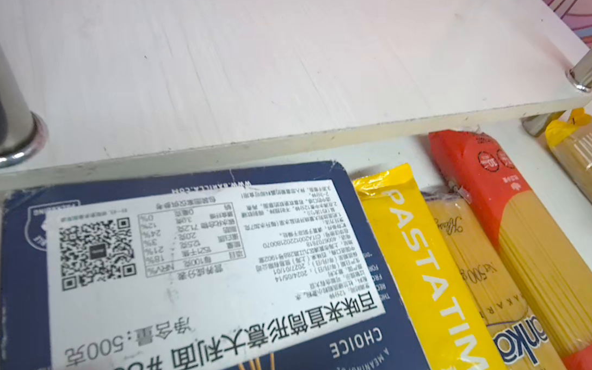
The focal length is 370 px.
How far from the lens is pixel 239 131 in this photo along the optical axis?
0.640 ft

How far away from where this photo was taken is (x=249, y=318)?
0.437 feet

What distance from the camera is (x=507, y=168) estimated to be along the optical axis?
1.006 feet

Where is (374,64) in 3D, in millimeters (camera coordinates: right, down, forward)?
(58, -81, 266)

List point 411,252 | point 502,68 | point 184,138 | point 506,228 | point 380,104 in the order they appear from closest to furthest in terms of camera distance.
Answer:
point 184,138, point 411,252, point 380,104, point 506,228, point 502,68

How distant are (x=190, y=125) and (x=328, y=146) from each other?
3.19 inches

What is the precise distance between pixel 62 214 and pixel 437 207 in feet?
0.742

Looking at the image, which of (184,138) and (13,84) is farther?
(184,138)

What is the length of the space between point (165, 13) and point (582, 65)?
1.273 feet

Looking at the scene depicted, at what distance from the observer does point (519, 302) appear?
23.6cm

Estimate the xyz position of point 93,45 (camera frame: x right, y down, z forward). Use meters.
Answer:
(-0.103, -0.066, 0.202)

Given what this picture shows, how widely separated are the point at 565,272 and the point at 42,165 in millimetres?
330

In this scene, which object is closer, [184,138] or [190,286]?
[190,286]

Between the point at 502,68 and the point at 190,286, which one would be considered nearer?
the point at 190,286

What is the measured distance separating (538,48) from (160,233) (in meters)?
0.423

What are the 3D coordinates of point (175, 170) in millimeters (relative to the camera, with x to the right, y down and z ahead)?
(-57, -6, 183)

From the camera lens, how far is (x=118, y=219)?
0.460 ft

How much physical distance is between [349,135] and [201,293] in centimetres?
13.1

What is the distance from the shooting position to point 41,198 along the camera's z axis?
0.138 metres

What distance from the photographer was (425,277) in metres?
0.208

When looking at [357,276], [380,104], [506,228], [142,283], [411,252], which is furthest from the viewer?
[506,228]

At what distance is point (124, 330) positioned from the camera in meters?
0.122

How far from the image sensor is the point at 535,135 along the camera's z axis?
1.353ft
